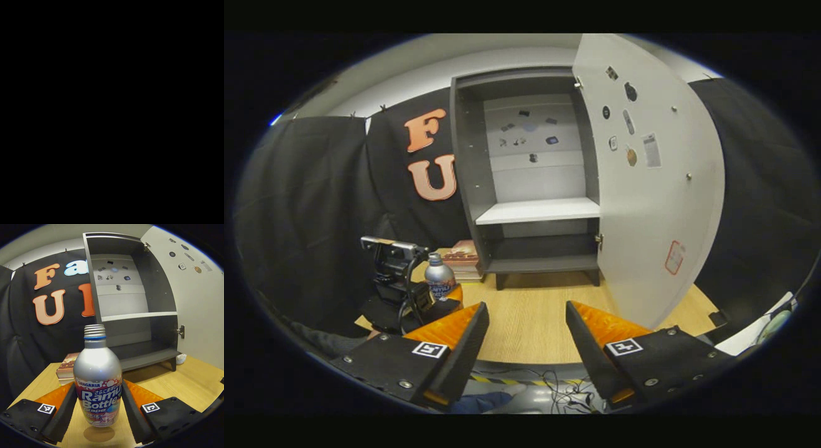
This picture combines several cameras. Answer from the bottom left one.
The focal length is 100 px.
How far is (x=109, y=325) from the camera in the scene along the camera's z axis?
23.28 inches

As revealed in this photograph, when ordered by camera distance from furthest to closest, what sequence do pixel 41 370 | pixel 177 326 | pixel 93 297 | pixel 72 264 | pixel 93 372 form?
pixel 41 370 > pixel 72 264 > pixel 177 326 > pixel 93 297 > pixel 93 372

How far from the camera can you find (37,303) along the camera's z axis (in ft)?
2.19

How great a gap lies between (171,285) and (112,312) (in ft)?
1.32

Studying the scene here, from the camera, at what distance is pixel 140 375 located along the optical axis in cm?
47.3

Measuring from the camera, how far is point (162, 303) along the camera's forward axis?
490 mm

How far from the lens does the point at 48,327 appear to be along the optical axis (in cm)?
72.4

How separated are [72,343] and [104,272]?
680 mm

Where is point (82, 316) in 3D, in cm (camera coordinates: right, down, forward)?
(-23.0, -17.9, 76.0)

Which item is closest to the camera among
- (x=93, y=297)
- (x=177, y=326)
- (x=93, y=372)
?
(x=93, y=372)

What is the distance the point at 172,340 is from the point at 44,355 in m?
1.02

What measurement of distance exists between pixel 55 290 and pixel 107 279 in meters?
0.47

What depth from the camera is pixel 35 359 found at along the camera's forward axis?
756mm

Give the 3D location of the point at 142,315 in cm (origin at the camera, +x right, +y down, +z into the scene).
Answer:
(11.0, -8.2, 34.1)

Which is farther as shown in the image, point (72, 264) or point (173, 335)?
point (72, 264)

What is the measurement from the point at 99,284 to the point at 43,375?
804mm

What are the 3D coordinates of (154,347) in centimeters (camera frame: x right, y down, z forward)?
(23.2, 6.9, 50.4)

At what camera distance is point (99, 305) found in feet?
1.96

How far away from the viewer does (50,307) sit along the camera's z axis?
0.70 m

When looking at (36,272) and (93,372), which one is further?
(36,272)

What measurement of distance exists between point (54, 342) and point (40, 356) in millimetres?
276

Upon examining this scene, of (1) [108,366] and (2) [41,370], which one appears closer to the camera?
(1) [108,366]

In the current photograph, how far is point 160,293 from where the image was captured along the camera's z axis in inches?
18.64
